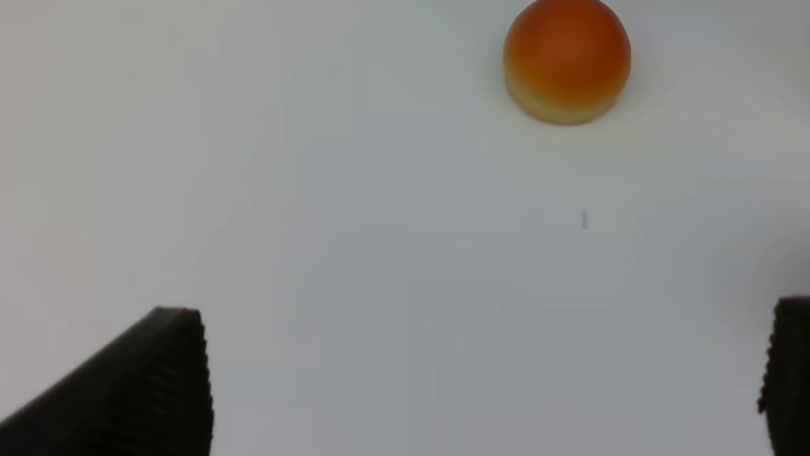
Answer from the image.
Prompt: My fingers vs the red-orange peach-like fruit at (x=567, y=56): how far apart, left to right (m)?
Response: 0.050 metres right.

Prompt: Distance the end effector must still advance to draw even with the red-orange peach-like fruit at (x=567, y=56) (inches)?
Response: ~11.8 inches.

